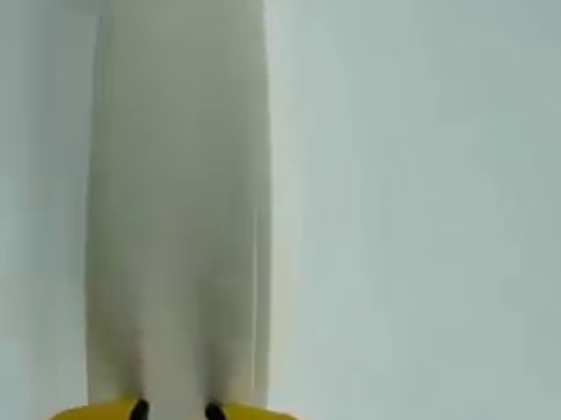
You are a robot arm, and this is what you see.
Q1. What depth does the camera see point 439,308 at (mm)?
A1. 169 mm

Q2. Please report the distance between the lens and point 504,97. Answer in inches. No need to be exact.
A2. 7 in

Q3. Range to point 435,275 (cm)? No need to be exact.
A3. 17 cm

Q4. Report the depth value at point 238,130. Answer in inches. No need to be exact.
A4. 5 in

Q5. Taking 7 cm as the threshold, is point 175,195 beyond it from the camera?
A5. yes

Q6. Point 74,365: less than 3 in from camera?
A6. no

